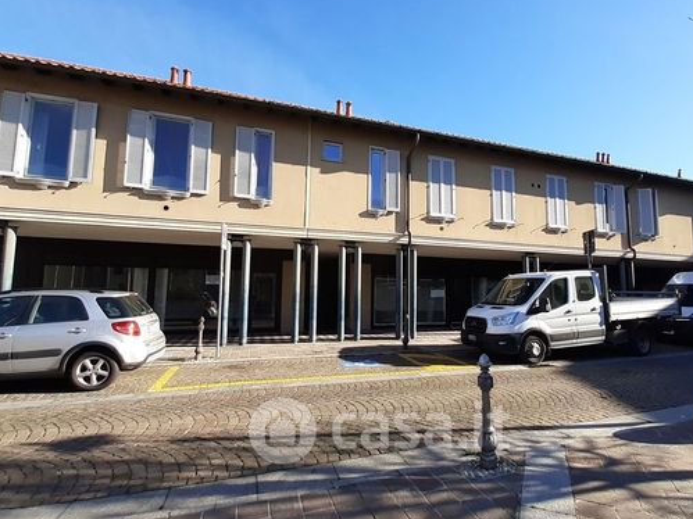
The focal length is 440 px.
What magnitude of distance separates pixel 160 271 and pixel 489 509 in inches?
590

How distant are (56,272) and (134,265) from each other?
2.34m

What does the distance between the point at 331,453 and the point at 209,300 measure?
38.4 ft

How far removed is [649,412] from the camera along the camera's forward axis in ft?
19.6

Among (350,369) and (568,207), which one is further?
(568,207)

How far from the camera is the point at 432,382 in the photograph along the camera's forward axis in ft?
25.9

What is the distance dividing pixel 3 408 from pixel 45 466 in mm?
2963

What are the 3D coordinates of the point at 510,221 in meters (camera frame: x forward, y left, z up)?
(15.48, -5.90, 1.38)

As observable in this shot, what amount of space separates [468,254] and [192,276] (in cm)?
1024

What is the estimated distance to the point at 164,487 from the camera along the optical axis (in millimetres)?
3783

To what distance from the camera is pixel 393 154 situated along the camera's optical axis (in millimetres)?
14359

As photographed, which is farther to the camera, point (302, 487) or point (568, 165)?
point (568, 165)

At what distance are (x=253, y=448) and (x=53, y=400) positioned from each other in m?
4.20

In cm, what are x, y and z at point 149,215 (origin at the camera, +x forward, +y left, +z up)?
(1201, 511, 115)

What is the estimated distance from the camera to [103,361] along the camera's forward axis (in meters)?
7.74

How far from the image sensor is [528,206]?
52.2 ft

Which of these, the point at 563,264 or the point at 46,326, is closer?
the point at 46,326

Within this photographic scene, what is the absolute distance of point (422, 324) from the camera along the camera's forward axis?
1769cm

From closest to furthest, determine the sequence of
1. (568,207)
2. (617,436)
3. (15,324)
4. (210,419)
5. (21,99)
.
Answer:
(617,436), (210,419), (15,324), (21,99), (568,207)

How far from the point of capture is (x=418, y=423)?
5.43m

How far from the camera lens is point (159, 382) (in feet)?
27.2

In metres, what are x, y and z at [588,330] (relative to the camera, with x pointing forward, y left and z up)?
(10.38, -5.90, -1.73)

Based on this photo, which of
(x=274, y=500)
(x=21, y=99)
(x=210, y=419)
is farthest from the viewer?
(x=21, y=99)
